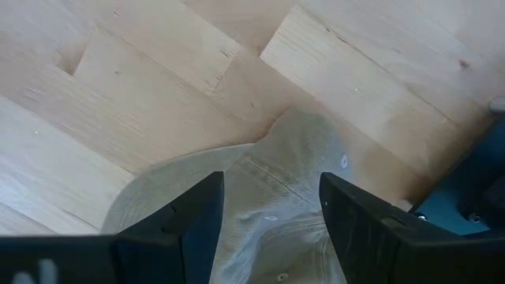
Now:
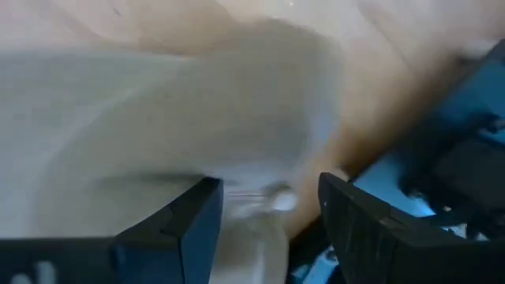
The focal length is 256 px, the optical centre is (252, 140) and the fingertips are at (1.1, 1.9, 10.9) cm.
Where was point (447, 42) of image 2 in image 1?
[478, 101]
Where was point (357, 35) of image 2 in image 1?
[402, 102]
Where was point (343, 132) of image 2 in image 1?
[403, 172]
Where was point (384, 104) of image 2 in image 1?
[435, 148]
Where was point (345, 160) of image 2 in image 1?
[408, 193]
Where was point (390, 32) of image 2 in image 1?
[428, 98]
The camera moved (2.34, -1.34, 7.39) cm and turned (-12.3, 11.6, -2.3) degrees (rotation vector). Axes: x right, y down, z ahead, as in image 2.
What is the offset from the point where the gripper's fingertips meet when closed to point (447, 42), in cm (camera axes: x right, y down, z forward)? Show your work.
Match in image 1: (478, 101)
Lens distortion: small
With the camera's turn undone = (478, 101) rotated by (12.3, -11.6, 2.3) degrees = (409, 59)
Disparity in x = 409 - 447 = -38 px
Pixels from centre = 409 - 252 = 157 px
Depth = (focal length * move right - pixels from centre * move ahead) / disparity = (256 * 2.34 - 157 * 7.39) / (-38) = (599.04 - 1160.23) / (-38) = -561.19 / (-38) = 14.8 cm
Right of the camera: about 11.5 cm
Down from the camera: about -5.7 cm
Offset = (right, down, depth) - fingertips = (11.5, -5.7, 14.8) - (1.1, 1.9, 10.9) = (10.4, -7.6, 3.9) cm
If I closed now, would that point be between the fingertips? no
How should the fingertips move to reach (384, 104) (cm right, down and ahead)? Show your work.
Match in image 1: (435, 148)
Lens distortion: small
With the camera's turn undone = (435, 148) rotated by (12.3, -11.6, 2.3) degrees = (368, 100)
Disparity in x = 368 - 384 = -16 px
Pixels from centre = 368 - 252 = 116 px
Depth = (focal length * move right - pixels from centre * move ahead) / disparity = (256 * 2.34 - 116 * 7.39) / (-16) = (599.04 - 857.24) / (-16) = -258.2 / (-16) = 16.1 cm
Right of the camera = (x - centre x) * depth / focal length = (384 - 252) * 16.1 / 256 = 8.3 cm
Down from the camera = (y - centre y) * depth / focal length = (104 - 140) * 16.1 / 256 = -2.3 cm
Offset = (right, down, depth) - fingertips = (8.3, -2.3, 16.1) - (1.1, 1.9, 10.9) = (7.2, -4.2, 5.2) cm
If I closed now, would that point be between the fingertips? no
